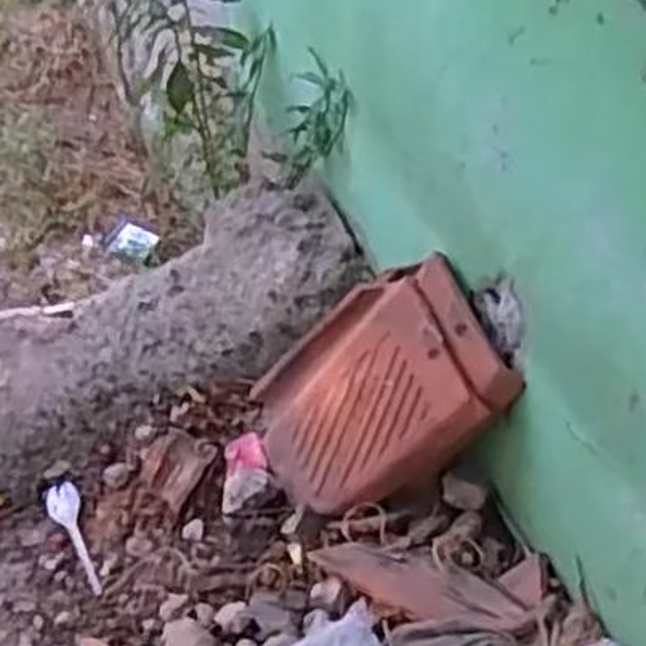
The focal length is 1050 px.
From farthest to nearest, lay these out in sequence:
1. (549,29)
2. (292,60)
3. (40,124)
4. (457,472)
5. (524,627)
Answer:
1. (40,124)
2. (292,60)
3. (457,472)
4. (524,627)
5. (549,29)

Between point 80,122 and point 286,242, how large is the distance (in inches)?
56.41

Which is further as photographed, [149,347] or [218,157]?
[218,157]

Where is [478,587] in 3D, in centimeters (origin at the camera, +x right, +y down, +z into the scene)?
(16.6, 28.2, 109.9)

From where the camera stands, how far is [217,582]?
1.129m

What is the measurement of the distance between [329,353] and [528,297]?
0.286 m

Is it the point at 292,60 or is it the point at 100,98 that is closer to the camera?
the point at 292,60

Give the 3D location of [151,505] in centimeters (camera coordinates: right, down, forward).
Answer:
(-19.8, 21.2, 121.6)

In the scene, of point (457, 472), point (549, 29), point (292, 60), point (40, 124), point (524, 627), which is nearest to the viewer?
point (549, 29)

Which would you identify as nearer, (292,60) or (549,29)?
(549,29)

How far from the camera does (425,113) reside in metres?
1.102

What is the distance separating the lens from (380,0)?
1.149m

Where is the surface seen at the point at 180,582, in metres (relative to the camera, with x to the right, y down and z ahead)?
(-0.155, 0.282, 1.134)

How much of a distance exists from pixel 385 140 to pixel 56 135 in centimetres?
148.5

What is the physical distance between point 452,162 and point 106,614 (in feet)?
1.981

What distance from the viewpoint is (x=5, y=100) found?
2.747 m

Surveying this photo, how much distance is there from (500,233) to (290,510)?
1.326 feet

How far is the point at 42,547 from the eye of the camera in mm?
1200

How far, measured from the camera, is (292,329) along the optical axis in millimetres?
1342

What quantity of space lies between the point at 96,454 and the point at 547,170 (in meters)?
0.651

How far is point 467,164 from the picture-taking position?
1045 mm

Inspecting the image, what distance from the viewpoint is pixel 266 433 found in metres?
1.282

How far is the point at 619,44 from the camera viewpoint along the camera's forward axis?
0.773 m
